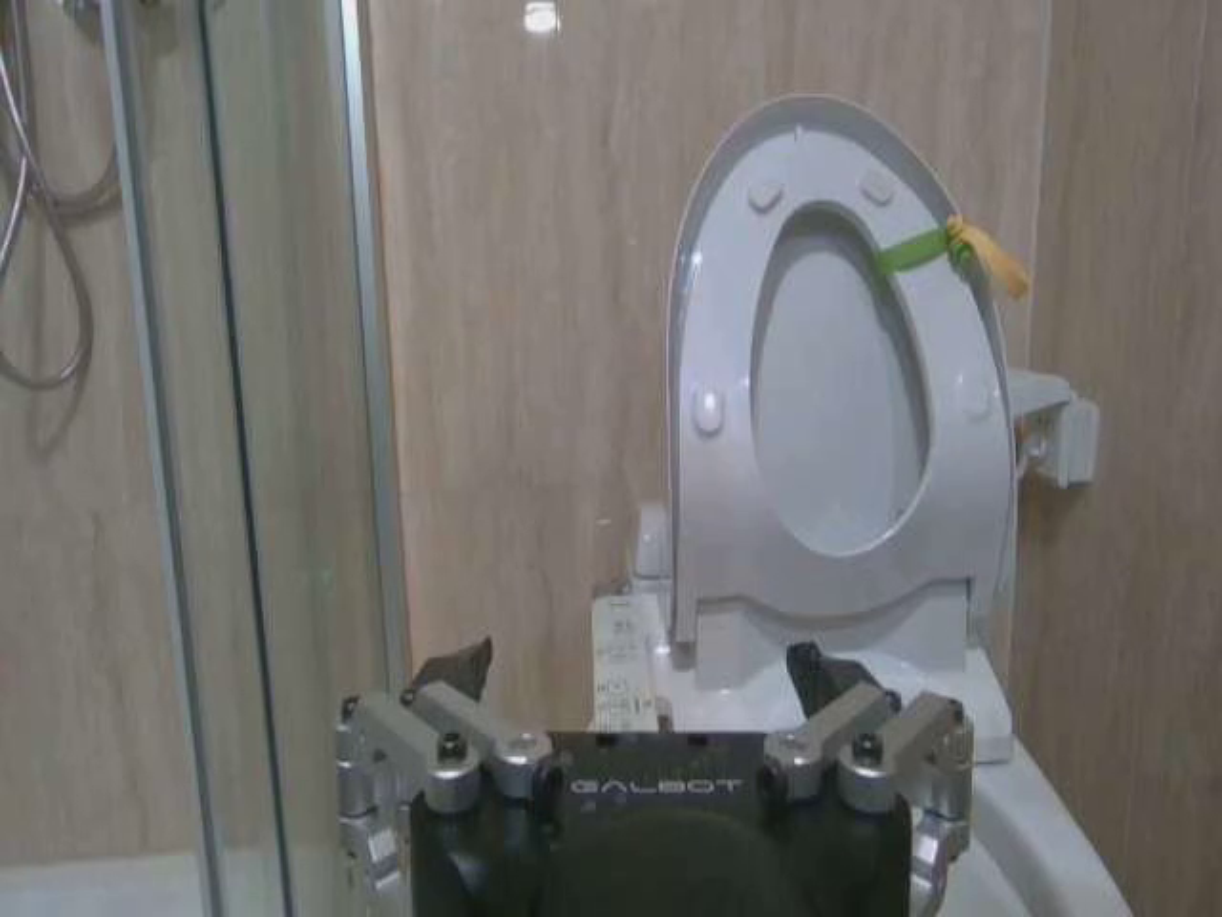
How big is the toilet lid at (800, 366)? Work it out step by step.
Physical span ~ 36.0 cm
Edges: (669, 370), (1003, 361)
Apparent span = sqrt((1003 - 669)**2 + (370 - 361)**2) = 334 px
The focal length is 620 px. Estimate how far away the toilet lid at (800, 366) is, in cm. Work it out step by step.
Distance from the camera = focal length * physical span / apparent span = 620 * 36.0 / 334 = 66.8 cm
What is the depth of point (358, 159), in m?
0.883
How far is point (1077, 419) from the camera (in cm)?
89.5
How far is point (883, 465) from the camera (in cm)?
72.8
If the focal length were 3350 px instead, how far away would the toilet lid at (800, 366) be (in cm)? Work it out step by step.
Distance from the camera = focal length * physical span / apparent span = 3350 * 36.0 / 334 = 361.1 cm
